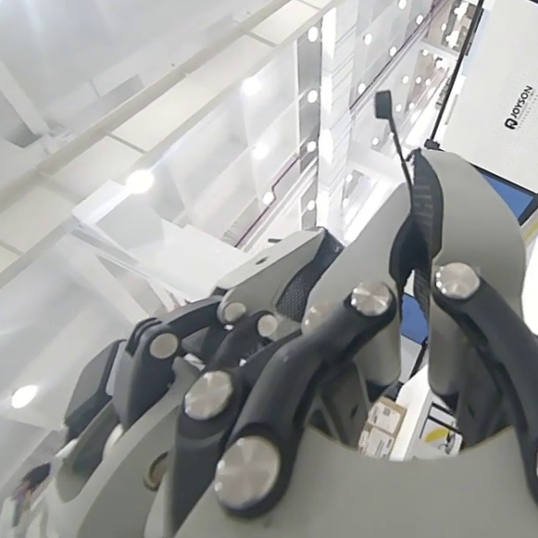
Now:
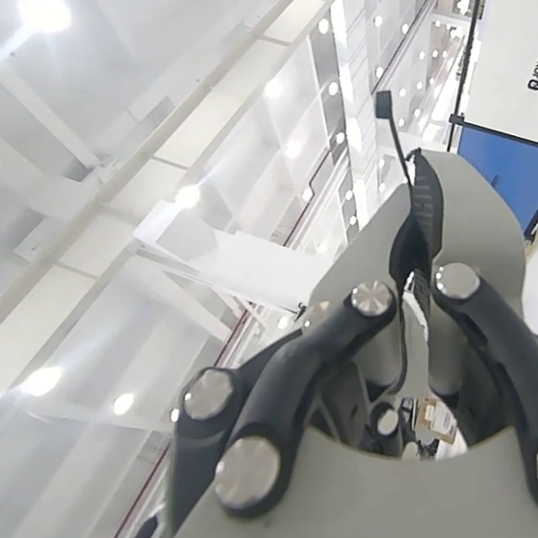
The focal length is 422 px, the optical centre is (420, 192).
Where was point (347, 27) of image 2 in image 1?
[336, 39]
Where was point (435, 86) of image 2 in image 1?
[414, 111]
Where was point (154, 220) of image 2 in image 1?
[98, 201]
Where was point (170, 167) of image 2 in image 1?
[127, 147]
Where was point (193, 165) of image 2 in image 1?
[152, 150]
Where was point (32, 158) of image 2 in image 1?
out of view
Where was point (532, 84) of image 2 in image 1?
[509, 123]
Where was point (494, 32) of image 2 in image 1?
[479, 69]
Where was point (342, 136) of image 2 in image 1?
[313, 145]
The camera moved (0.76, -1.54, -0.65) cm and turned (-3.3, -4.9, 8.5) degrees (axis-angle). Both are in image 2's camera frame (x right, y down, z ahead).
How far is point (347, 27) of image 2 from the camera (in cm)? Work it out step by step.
In image 1: (336, 39)
Lens distortion: small
Corrected for the turn = (336, 39) rotated by (3.3, 4.9, -8.5) degrees = (348, 25)
Parallax in y = 25 − 27 = -2 px, too small to triangulate
Depth ≈ 868.1 cm
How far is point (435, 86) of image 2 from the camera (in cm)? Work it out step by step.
In image 1: (414, 111)
Lens distortion: small
Corrected for the turn = (414, 111) rotated by (3.3, 4.9, -8.5) degrees = (436, 85)
Parallax in x = 436 − 435 = 1 px, too small to triangulate
Depth ≈ 987.5 cm
